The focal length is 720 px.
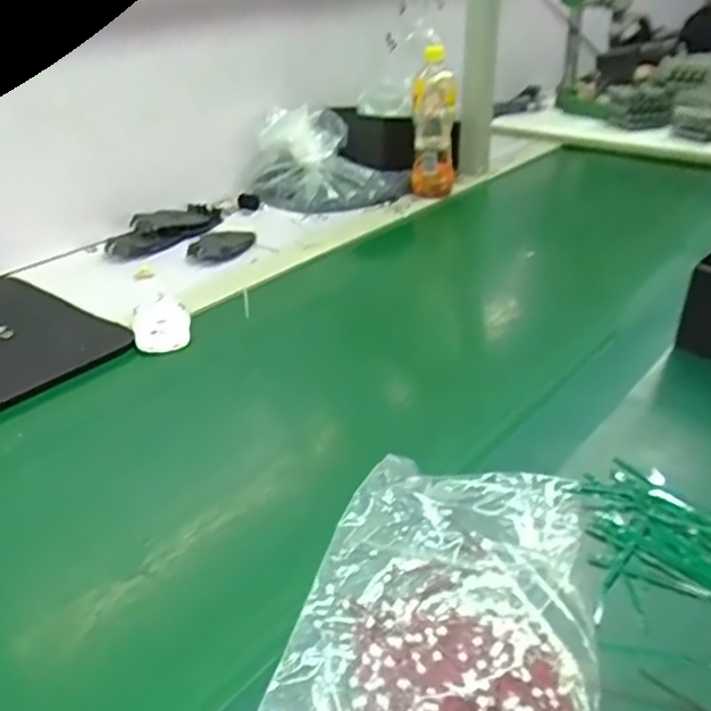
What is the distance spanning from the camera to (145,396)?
73.8 centimetres

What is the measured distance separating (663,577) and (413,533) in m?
0.16

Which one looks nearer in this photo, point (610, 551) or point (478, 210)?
point (610, 551)

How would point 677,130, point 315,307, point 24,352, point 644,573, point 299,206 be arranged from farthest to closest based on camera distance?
point 677,130 > point 315,307 > point 299,206 > point 24,352 > point 644,573

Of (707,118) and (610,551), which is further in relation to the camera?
(707,118)

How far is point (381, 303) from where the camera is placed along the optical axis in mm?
1286

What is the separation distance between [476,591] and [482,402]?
37.61 inches

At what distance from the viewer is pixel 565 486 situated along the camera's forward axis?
523 mm

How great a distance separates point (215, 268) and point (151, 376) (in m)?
0.25

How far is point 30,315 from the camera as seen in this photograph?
82.4cm

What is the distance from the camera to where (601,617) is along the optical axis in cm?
42.8

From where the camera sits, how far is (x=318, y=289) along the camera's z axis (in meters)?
1.25

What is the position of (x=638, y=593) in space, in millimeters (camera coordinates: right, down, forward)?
(178, 150, 452)

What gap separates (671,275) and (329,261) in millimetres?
537

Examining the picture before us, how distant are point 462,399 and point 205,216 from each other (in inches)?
23.68

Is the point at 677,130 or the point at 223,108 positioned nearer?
the point at 223,108

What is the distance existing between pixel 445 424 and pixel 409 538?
939mm

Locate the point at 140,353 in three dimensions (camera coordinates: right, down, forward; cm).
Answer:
(-22.4, -0.2, 74.8)

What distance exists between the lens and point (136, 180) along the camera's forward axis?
41.90 inches

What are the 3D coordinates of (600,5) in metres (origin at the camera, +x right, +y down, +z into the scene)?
(0.510, -0.731, 1.499)

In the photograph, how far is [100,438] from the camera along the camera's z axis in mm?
695

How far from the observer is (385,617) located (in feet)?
1.39

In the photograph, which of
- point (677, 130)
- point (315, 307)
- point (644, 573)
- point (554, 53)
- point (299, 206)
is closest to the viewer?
point (644, 573)
